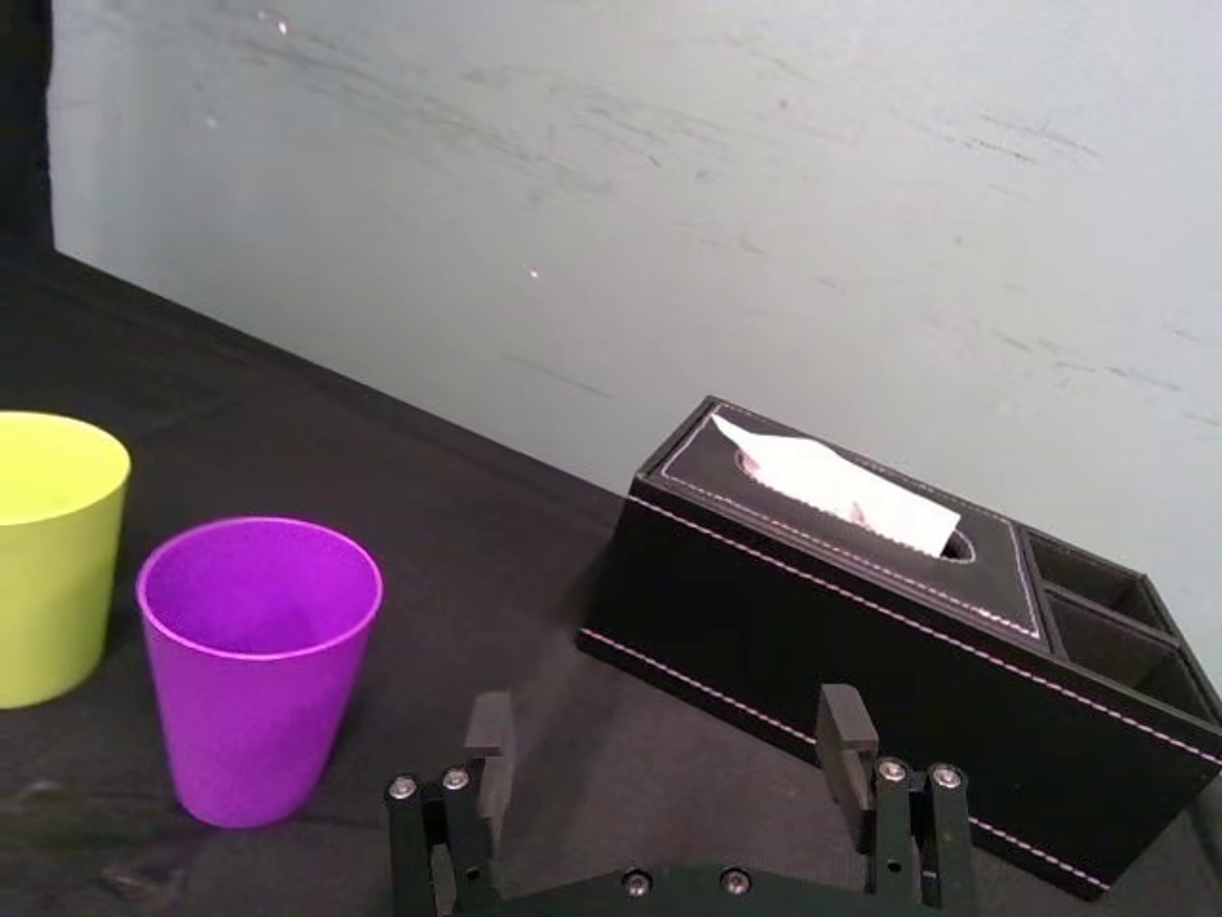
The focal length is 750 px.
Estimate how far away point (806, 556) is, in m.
0.296
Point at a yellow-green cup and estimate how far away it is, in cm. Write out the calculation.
Location: (65, 469)
Edge pixels: (64, 417), (64, 692)
Span in pixels = 692 - 417 = 275 px
Real span ≈ 9.3 cm
Distance from the camera = focal length · real span / span in pixels = 750 · 9.3 / 275 = 25.4 cm
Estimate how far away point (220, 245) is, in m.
0.853
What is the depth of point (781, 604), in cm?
30.7
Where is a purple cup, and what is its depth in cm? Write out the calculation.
Location: (260, 606)
Edge pixels: (245, 517), (301, 804)
Span in pixels = √((301 - 245)² + (804 - 517)²) = 292 px
Real span ≈ 9.4 cm
Distance from the camera = focal length · real span / span in pixels = 750 · 9.4 / 292 = 24.1 cm
